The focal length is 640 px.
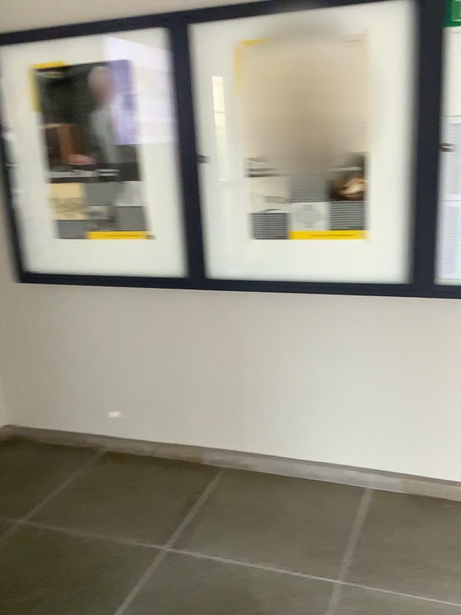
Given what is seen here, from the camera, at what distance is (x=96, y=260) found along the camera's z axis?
311cm

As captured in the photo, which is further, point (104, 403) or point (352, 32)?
point (104, 403)

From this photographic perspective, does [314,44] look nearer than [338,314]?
Yes

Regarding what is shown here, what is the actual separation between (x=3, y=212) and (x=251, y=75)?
1.43m

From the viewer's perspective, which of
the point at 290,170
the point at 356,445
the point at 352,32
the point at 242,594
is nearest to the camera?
the point at 242,594

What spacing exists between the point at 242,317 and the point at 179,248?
1.37 feet

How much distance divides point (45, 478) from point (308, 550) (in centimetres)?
133

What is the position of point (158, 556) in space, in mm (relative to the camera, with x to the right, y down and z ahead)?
(-271, 939, 2406)

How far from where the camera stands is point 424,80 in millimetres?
2316

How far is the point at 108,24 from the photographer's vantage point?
2.75 meters

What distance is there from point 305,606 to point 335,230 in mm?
1413

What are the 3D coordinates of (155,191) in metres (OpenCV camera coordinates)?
(-0.33, -0.52, 2.86)

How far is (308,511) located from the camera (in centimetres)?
264

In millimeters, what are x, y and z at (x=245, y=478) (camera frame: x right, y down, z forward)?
(69, 786, 2923)

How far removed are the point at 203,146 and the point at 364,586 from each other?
1.80m

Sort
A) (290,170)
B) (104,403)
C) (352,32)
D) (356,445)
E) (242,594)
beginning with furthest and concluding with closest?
(104,403) > (356,445) > (290,170) > (352,32) > (242,594)

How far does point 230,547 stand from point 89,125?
74.6 inches

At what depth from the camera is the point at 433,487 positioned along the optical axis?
269 cm

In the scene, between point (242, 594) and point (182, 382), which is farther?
point (182, 382)

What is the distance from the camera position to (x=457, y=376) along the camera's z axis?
2.57 m

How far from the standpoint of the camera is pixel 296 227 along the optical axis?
2.66m

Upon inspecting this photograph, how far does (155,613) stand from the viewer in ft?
6.94

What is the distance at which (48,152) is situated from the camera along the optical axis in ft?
9.82
